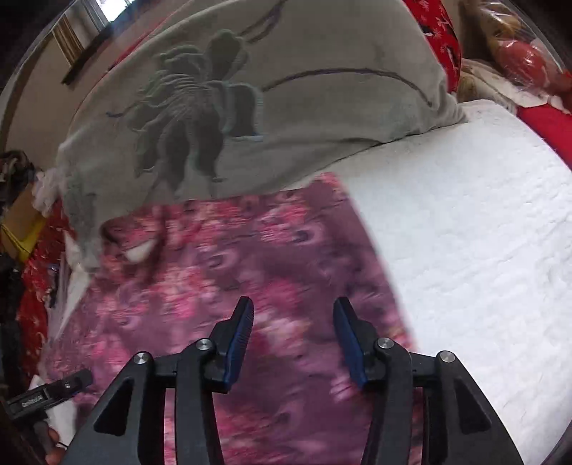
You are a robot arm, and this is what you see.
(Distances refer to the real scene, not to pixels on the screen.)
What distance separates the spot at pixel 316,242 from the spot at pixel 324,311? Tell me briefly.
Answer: Looks like 47 mm.
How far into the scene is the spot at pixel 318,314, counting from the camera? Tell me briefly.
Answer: It's 124 mm away.
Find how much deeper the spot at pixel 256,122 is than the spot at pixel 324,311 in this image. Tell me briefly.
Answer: By about 55 mm.
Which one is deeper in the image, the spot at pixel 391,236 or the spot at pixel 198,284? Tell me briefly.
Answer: The farther one is the spot at pixel 198,284.
